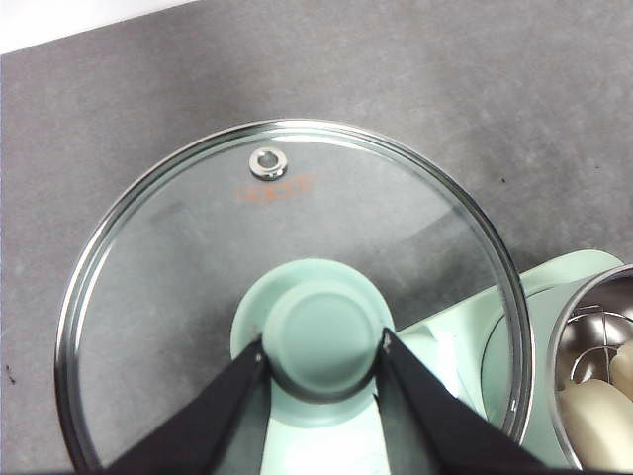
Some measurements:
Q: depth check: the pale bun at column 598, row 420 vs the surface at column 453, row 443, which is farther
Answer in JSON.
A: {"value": "pale bun at column 598, row 420"}
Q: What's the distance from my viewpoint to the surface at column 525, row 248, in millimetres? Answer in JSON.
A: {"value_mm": 424}
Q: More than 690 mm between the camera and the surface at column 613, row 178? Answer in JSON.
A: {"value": false}
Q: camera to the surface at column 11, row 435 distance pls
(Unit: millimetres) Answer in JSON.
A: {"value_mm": 335}
